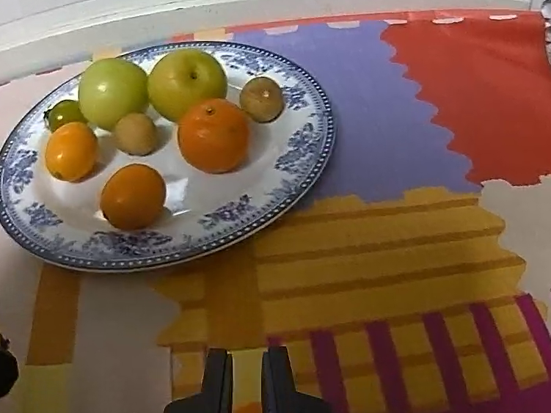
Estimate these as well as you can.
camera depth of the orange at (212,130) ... 23.3 cm
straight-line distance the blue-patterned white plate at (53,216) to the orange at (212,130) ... 10.0 cm
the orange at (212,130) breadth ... 3.9 cm
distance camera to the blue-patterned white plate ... 23.8 cm
